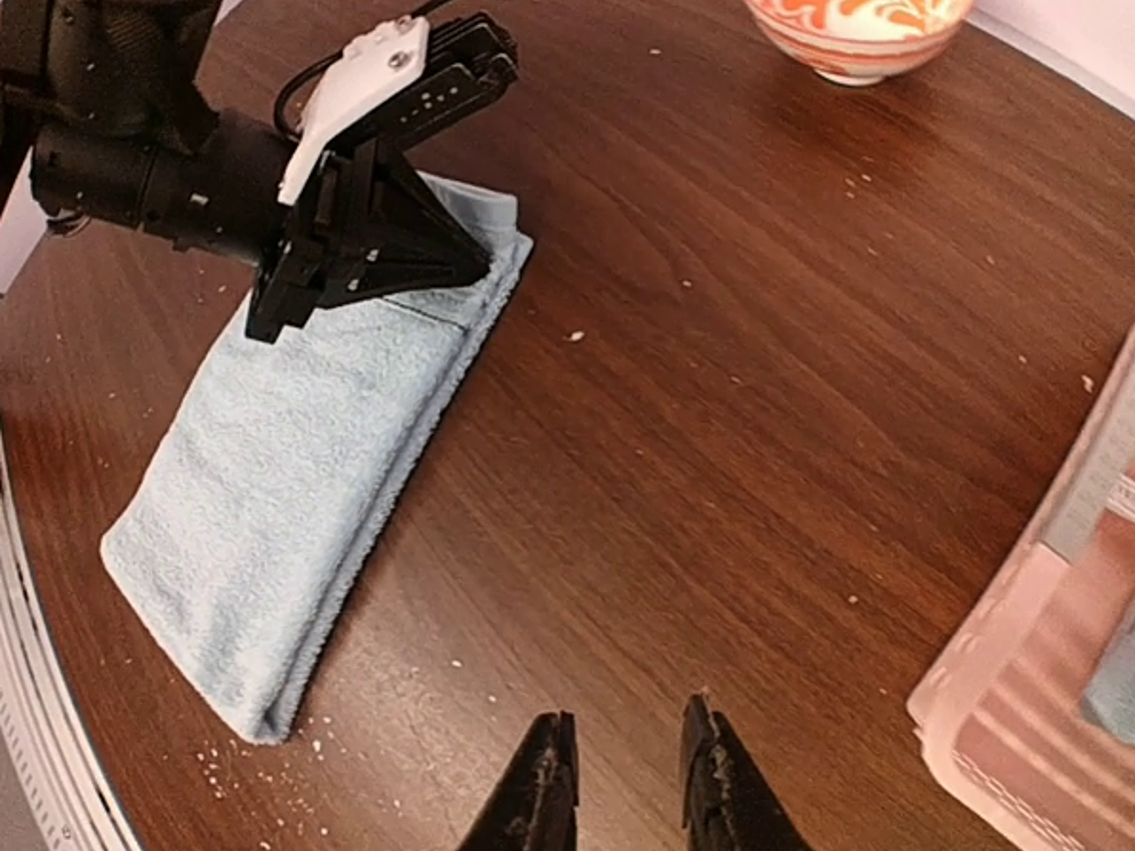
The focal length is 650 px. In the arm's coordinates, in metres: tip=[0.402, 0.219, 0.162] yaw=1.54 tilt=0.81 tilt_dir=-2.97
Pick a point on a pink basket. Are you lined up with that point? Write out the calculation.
Pink basket: pixel (1010, 747)
Where the gripper would land if it went straight down: (712, 679)
Gap right in the picture ~ 0.114 m
Gap up in the picture ~ -0.040 m
Picture right, in the arm's axes = (cos(yaw), sin(yaw)) = (cos(1.54), sin(1.54)) = (0.031, 1.000)
Picture up, in the arm's axes = (-sin(yaw), cos(yaw)) = (-1.000, 0.031)
Move = gap right * picture right + gap up * picture up = 0.114 * (0.031, 1.000) + (-0.040) * (-1.000, 0.031) = (0.044, 0.113) m
Target = tip + move = (0.402, 0.219) + (0.044, 0.113) = (0.446, 0.332) m
Length of the move = sqrt(0.044**2 + 0.113**2) = 0.121 m
Lined up (within 0.02 m)? 0.121 >= 0.02, so no
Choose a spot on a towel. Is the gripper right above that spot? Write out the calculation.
Towel: pixel (238, 547)
Where the gripper would land if it went straight down: (712, 679)
Gap right in the picture ~ -0.236 m
Gap up in the picture ~ 0.054 m
Picture right, in the arm's axes = (cos(yaw), sin(yaw)) = (cos(1.54), sin(1.54)) = (0.031, 1.000)
Picture up, in the arm's axes = (-sin(yaw), cos(yaw)) = (-1.000, 0.031)
Move = gap right * picture right + gap up * picture up = -0.236 * (0.031, 1.000) + 0.054 * (-1.000, 0.031) = (-0.061, -0.234) m
Target = tip + move = (0.402, 0.219) + (-0.061, -0.234) = (0.341, -0.015) m
Length of the move = sqrt((-0.061)**2 + (-0.234)**2) = 0.242 m
Lined up (within 0.02 m)? 0.242 >= 0.02, so no
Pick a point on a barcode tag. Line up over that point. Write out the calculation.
Barcode tag: pixel (1132, 499)
Where the gripper would land if it went straight down: (712, 679)
Gap right in the picture ~ 0.173 m
Gap up in the picture ~ 0.047 m
Picture right, in the arm's axes = (cos(yaw), sin(yaw)) = (cos(1.54), sin(1.54)) = (0.031, 1.000)
Picture up, in the arm's axes = (-sin(yaw), cos(yaw)) = (-1.000, 0.031)
Move = gap right * picture right + gap up * picture up = 0.173 * (0.031, 1.000) + 0.047 * (-1.000, 0.031) = (-0.042, 0.174) m
Target = tip + move = (0.402, 0.219) + (-0.042, 0.174) = (0.360, 0.393) m
Length of the move = sqrt((-0.042)**2 + 0.174**2) = 0.179 m
Lined up to begin with (within 0.02 m)? 0.179 >= 0.02, so no
